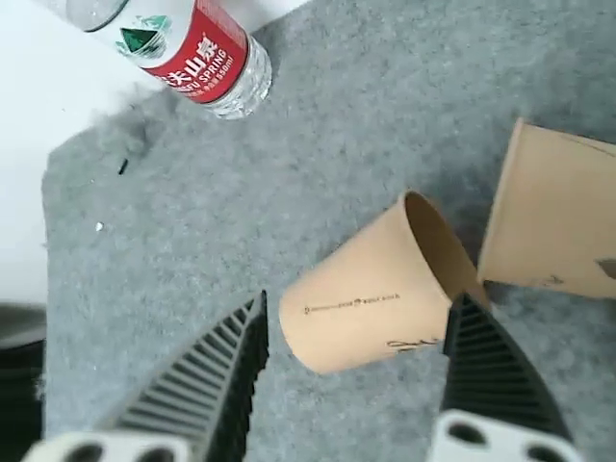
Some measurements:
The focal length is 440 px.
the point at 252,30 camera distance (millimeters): 321
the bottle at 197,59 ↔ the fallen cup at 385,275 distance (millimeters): 184
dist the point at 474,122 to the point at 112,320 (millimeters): 279
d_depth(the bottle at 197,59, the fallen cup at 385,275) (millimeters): 98
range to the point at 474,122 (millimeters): 229
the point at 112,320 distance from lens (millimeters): 327
